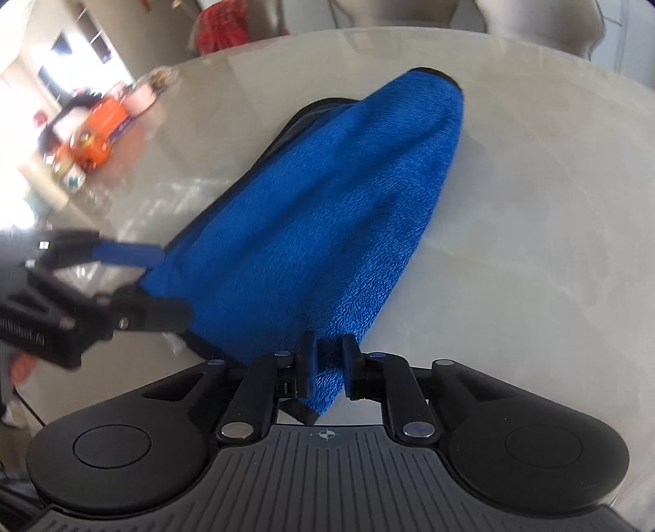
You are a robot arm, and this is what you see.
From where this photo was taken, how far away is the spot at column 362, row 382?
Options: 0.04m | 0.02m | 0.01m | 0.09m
0.09m
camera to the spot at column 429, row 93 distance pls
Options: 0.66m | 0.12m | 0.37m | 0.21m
0.21m
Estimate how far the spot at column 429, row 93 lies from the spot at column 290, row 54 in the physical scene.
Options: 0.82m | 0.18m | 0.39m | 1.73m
0.39m
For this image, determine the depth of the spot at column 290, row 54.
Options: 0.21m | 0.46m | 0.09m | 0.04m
0.46m
